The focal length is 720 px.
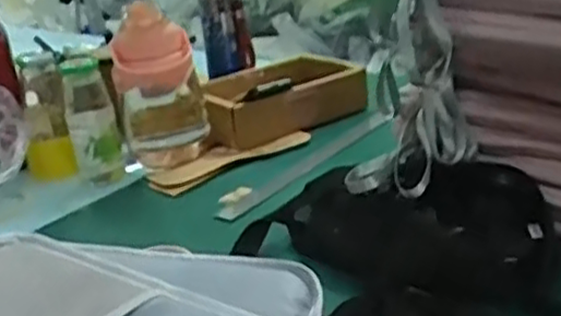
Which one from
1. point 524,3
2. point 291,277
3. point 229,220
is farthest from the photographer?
point 229,220

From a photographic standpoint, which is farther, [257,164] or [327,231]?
[257,164]

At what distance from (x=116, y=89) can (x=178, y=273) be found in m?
0.478

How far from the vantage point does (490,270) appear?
609 millimetres

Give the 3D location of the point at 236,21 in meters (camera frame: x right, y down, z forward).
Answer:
(-0.065, -0.200, 1.065)

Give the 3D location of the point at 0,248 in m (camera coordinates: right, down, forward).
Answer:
(-0.202, 0.066, 0.528)

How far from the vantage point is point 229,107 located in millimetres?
943

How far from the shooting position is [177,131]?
921 mm

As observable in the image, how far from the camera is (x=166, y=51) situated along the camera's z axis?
2.986 ft

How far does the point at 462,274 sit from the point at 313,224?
0.495ft

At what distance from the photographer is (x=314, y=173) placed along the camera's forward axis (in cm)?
81.5

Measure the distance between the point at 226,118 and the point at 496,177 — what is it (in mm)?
404

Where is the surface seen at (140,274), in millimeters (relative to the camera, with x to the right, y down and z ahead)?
(-94, 78, 485)

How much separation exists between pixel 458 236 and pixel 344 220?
10.2 centimetres

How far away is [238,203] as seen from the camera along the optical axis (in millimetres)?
842

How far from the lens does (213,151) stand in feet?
3.192

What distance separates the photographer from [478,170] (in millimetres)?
664

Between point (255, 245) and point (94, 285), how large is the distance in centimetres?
28.0

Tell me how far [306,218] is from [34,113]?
44.5 cm

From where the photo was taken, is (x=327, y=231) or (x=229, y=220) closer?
(x=327, y=231)

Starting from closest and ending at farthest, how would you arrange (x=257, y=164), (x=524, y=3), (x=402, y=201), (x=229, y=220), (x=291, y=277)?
(x=291, y=277)
(x=524, y=3)
(x=402, y=201)
(x=229, y=220)
(x=257, y=164)

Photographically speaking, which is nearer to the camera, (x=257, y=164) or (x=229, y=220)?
(x=229, y=220)

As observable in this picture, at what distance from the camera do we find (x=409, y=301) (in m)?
0.603
